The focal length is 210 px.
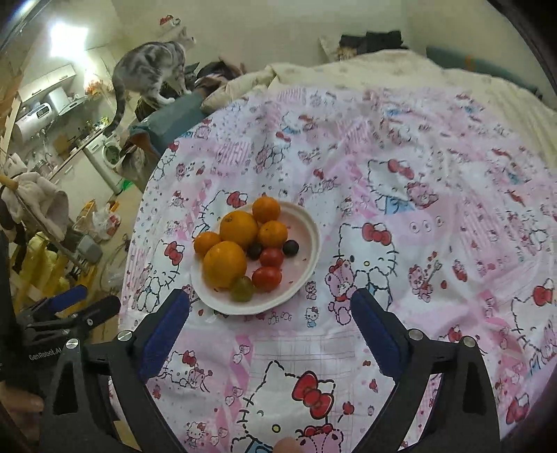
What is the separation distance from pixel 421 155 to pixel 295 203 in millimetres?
272

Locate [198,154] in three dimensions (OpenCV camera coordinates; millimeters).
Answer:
(-193, -209, 534)

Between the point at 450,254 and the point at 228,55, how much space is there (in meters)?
1.581

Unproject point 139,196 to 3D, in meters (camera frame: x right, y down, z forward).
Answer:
(-1.320, -0.360, 1.872)

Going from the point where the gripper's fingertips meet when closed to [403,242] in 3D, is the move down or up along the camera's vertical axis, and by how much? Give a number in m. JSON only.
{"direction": "up", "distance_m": 0.023}

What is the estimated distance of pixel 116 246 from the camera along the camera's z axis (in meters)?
1.414

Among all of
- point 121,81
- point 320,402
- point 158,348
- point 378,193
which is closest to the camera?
point 158,348

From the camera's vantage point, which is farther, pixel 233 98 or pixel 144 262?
pixel 233 98

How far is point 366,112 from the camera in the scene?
0.452 meters

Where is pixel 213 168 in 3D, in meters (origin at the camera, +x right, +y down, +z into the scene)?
(-0.137, -0.154, 0.489)

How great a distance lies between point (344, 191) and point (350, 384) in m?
0.284

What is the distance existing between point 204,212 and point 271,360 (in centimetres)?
30.5

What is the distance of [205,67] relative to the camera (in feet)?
3.426

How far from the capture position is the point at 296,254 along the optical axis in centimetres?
30.2

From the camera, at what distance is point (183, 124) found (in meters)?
0.608

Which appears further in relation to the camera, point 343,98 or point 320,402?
point 343,98

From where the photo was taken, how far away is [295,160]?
43.3 centimetres

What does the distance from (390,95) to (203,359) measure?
824mm

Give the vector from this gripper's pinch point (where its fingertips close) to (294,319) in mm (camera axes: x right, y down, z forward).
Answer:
(28, 66, 107)

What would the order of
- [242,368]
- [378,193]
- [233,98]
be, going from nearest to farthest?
1. [242,368]
2. [378,193]
3. [233,98]

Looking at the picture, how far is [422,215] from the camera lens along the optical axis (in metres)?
0.255

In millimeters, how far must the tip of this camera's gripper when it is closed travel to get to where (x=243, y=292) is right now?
146

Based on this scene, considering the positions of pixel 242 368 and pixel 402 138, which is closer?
pixel 242 368

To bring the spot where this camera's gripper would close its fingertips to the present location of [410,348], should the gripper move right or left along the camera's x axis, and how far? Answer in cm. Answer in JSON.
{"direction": "right", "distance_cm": 5.0}

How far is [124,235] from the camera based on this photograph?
1.465 meters

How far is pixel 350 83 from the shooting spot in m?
0.717

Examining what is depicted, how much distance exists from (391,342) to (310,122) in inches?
23.00
